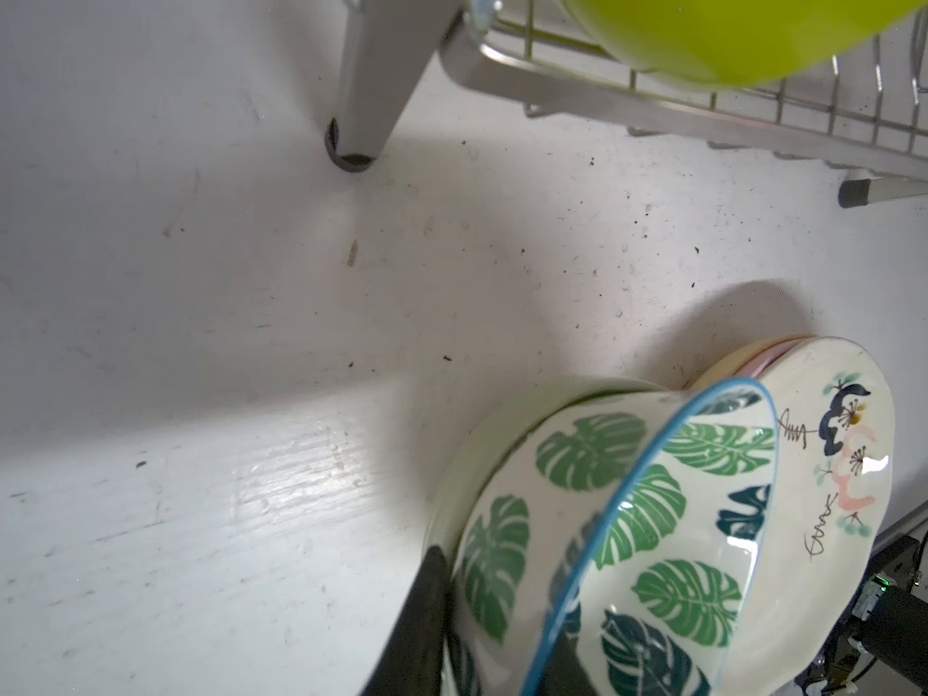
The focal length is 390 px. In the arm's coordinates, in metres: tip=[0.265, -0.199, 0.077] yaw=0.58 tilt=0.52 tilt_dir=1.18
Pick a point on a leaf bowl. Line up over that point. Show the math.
Leaf bowl: pixel (645, 537)
Where the gripper would land: (396, 448)
Gap right in the image ~ 0.079 m
Gap up in the image ~ -0.028 m
Image right, in the arm's axes = (cos(yaw), sin(yaw)) = (cos(0.58), sin(0.58)) = (0.836, 0.548)
Image up, in the arm's axes = (-sin(yaw), cos(yaw)) = (-0.548, 0.836)
Move = gap right * image right + gap up * image up = 0.079 * (0.836, 0.548) + (-0.028) * (-0.548, 0.836) = (0.081, 0.020) m
New position = tip + move = (0.265, -0.199) + (0.081, 0.020) = (0.346, -0.179) m
Length of the move = sqrt(0.081**2 + 0.020**2) = 0.083 m
Lined up before the move (within 0.02 m)? 0.083 >= 0.02, so no
